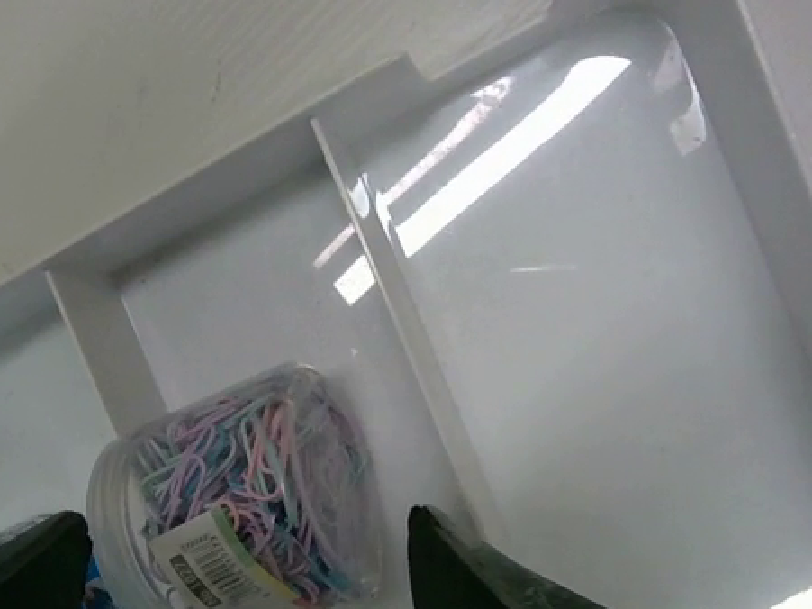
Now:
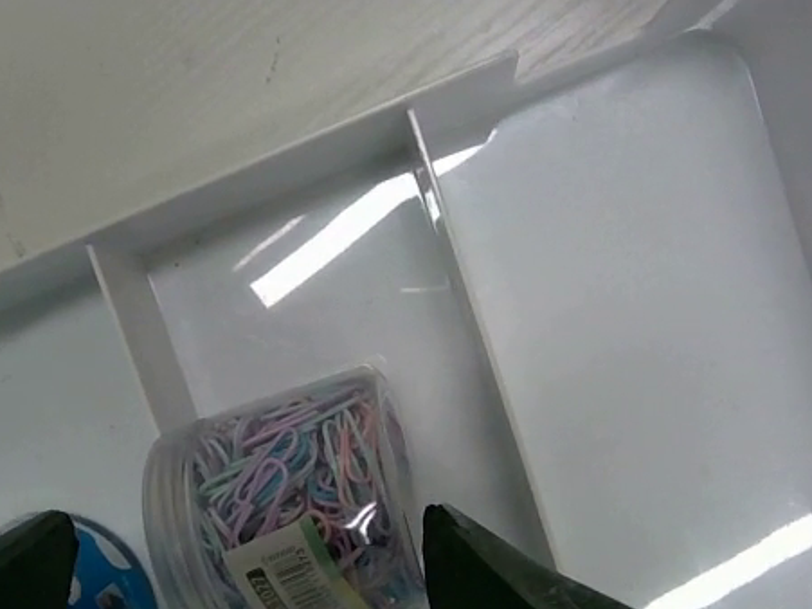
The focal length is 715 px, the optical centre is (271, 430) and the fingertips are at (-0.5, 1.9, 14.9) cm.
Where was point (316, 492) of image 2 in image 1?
[236, 484]
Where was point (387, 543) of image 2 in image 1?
[300, 530]
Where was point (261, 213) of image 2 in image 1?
[217, 225]
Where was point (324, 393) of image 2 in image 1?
[245, 391]
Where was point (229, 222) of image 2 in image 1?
[188, 237]
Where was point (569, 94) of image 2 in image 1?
[498, 79]
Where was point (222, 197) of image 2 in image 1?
[164, 217]
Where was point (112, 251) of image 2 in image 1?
[76, 274]
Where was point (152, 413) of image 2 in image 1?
[110, 419]
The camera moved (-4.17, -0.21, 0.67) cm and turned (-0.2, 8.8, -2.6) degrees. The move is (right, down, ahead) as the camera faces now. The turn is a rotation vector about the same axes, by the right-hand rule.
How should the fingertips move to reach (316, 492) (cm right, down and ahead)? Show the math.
Same point in image 1: (236, 484)
Lens distortion: small
With the camera's turn undone = (236, 484) rotated by (0.2, -8.8, 2.6) degrees = (122, 478)
Disparity in x = 122 - 316 = -194 px
Pixels from centre = 122 - 271 = -149 px
Depth = (focal length · move right - pixels from centre · move ahead) / disparity = (715 · (-4.17) - (-149) · 0.67) / (-194) = (-2981.55 - (-99.83)) / (-194) = -2881.72 / (-194) = 14.9 cm
Right of the camera = (x - centre x) · depth / focal length = (316 - 271) · 14.9 / 715 = 0.9 cm
Down from the camera = (y - centre y) · depth / focal length = (492 - 430) · 14.9 / 715 = 1.3 cm
Offset = (right, down, depth) - fingertips = (0.9, 1.3, 14.9) - (-0.5, 1.9, 14.9) = (1.4, -0.6, 0.0) cm
Between the fingers? yes
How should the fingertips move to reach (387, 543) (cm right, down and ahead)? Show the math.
Same point in image 1: (300, 530)
Lens distortion: small
With the camera's turn undone = (300, 530) rotated by (0.2, -8.8, 2.6) degrees = (185, 527)
Disparity in x = 185 - 387 = -202 px
Pixels from centre = 185 - 271 = -86 px
Depth = (focal length · move right - pixels from centre · move ahead) / disparity = (715 · (-4.17) - (-86) · 0.67) / (-202) = (-2981.55 - (-57.62)) / (-202) = -2923.93 / (-202) = 14.5 cm
Right of the camera = (x - centre x) · depth / focal length = (387 - 271) · 14.5 / 715 = 2.4 cm
Down from the camera = (y - centre y) · depth / focal length = (543 - 430) · 14.5 / 715 = 2.3 cm
Offset = (right, down, depth) - fingertips = (2.4, 2.3, 14.5) - (-0.5, 1.9, 14.9) = (2.9, 0.4, -0.4) cm
Between the fingers? maybe
